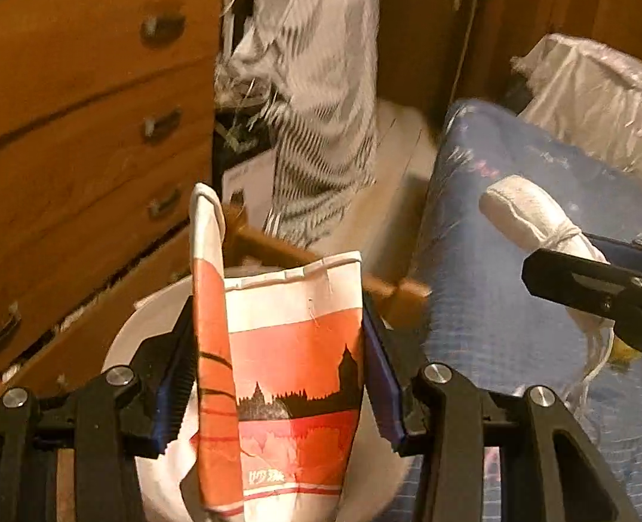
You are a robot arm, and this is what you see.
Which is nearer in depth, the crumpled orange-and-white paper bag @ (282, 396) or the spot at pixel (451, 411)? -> the spot at pixel (451, 411)
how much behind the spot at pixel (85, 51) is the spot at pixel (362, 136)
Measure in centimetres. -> 105.6 cm
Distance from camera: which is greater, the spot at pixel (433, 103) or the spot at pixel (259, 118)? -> the spot at pixel (433, 103)
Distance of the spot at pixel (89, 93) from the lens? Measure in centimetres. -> 41.2 cm
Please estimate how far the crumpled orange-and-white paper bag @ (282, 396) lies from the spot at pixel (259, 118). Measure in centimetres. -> 92.6 cm
